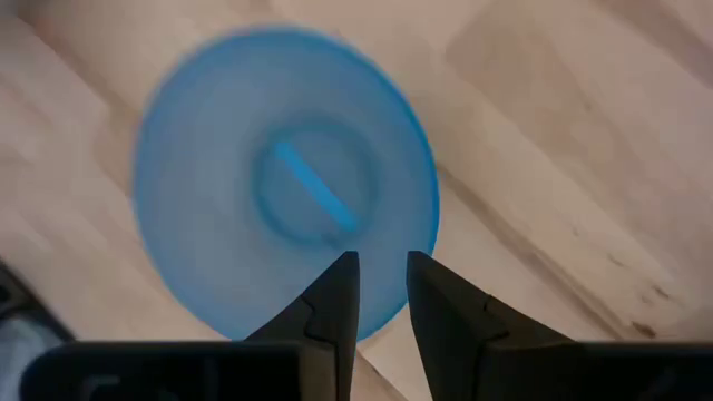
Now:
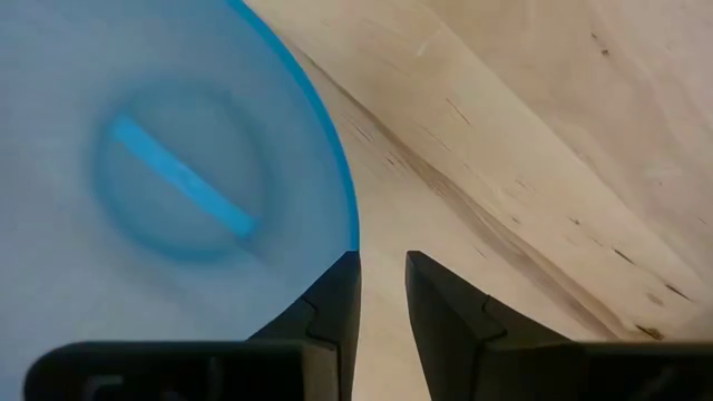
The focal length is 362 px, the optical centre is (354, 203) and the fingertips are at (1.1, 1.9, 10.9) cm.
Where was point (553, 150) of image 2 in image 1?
[553, 176]
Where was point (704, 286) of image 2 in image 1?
[687, 291]
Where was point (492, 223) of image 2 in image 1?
[509, 230]
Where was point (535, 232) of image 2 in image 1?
[542, 238]
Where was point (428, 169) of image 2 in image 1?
[463, 189]
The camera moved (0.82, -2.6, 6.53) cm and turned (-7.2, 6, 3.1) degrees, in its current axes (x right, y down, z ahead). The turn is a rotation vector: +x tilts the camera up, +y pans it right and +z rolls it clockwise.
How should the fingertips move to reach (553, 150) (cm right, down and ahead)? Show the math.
In image 1: (553, 176)
Lens distortion: small
With the camera's turn undone = (553, 176) rotated by (7.2, -6, -3.1) degrees = (506, 123)
Shift in x = 506 − 553 = -47 px
Pixels from centre = 506 − 354 = 152 px
Depth = (focal length × move right − pixels from centre × move ahead) ÷ shift = (362 × 0.82 − 152 × 6.53) ÷ (-47) = (296.84 − 992.56) ÷ (-47) = -695.72 ÷ (-47) = 14.8 cm
Right of the camera = (x − centre x) × depth ÷ focal length = (553 − 354) × 14.8 ÷ 362 = 8.1 cm
Down from the camera = (y − centre y) × depth ÷ focal length = (150 − 203) × 14.8 ÷ 362 = -2.2 cm
Offset = (right, down, depth) − fingertips = (8.1, -2.2, 14.8) − (1.1, 1.9, 10.9) = (7.0, -4.1, 3.9) cm
Would closing now pinch that exact spot? no
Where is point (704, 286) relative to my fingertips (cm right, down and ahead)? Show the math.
In image 1: (687, 291)
Lens distortion: small
With the camera's turn undone = (687, 291) rotated by (7.2, -6, -3.1) degrees = (620, 224)
Shift in x = 620 − 704 = -84 px
Pixels from centre = 620 − 354 = 266 px
Depth = (focal length × move right − pixels from centre × move ahead) ÷ shift = (362 × 0.82 − 266 × 6.53) ÷ (-84) = (296.84 − 1736.98) ÷ (-84) = -1440.14 ÷ (-84) = 17.1 cm
Right of the camera ≈ 16.8 cm
Down from the camera ≈ 4.0 cm
Offset = (right, down, depth) − fingertips = (16.8, 4.0, 17.1) − (1.1, 1.9, 10.9) = (15.7, 2.1, 6.2) cm
Would closing now pinch that exact spot? no
